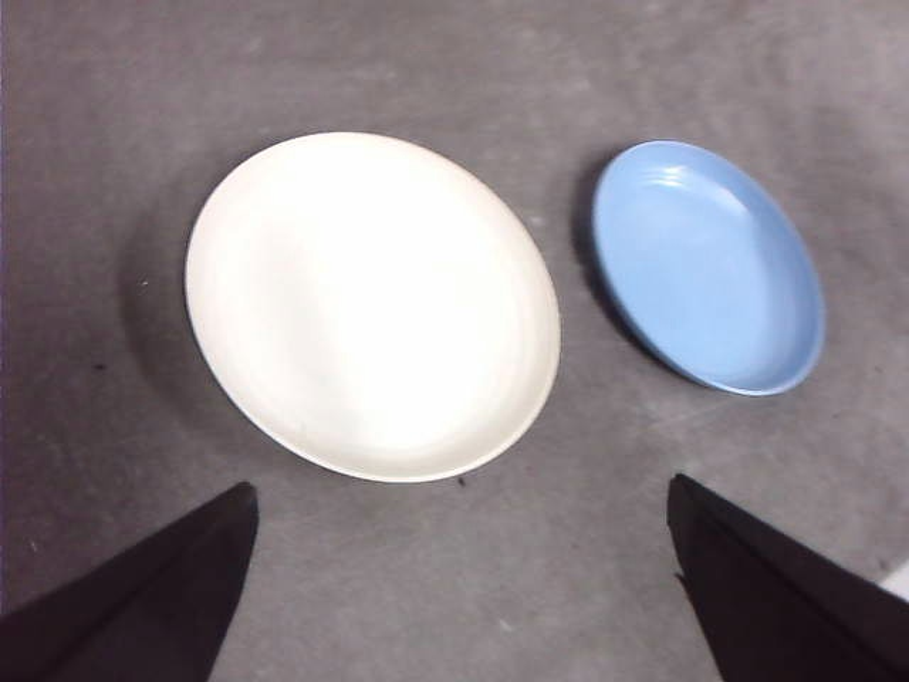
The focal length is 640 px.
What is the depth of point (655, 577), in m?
0.37
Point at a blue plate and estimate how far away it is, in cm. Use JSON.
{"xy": [712, 277], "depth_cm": 48.6}
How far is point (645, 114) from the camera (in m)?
0.53
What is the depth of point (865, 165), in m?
0.65
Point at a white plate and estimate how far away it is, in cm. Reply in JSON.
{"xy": [371, 297], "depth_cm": 36.2}
